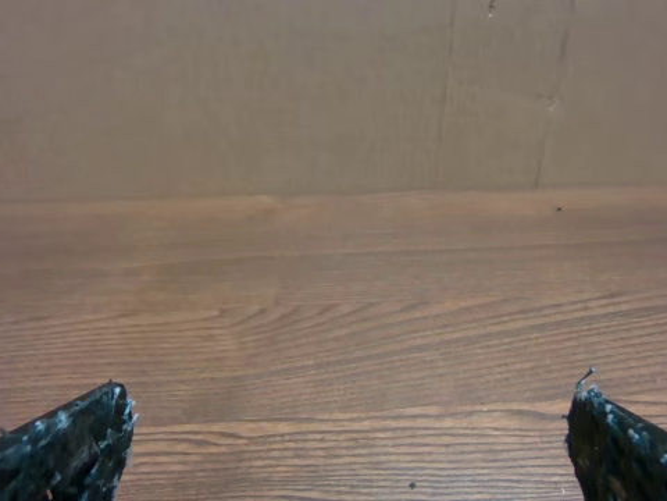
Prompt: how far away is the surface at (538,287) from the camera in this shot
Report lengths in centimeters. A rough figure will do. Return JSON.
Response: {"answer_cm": 41}

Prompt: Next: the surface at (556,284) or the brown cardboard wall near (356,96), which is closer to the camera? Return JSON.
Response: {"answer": "surface at (556,284)"}

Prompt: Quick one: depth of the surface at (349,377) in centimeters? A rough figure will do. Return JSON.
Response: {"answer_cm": 33}

